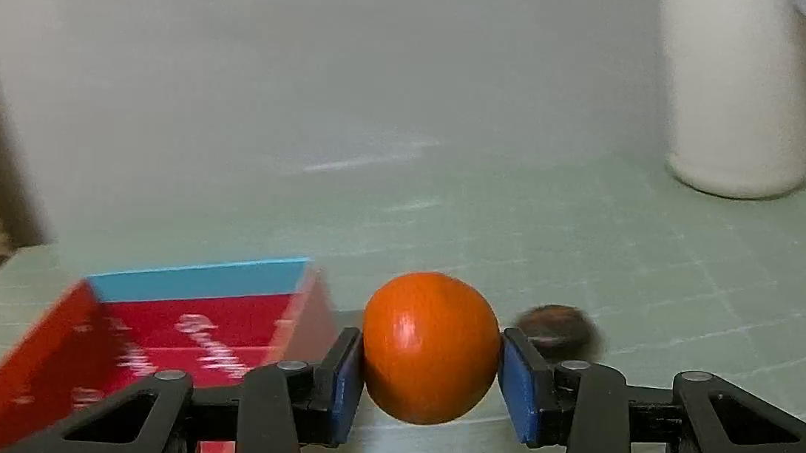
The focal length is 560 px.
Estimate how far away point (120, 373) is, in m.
0.295
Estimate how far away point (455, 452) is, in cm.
22.0
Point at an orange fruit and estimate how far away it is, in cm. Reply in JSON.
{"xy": [431, 332], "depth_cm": 12.8}
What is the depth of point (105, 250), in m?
0.490
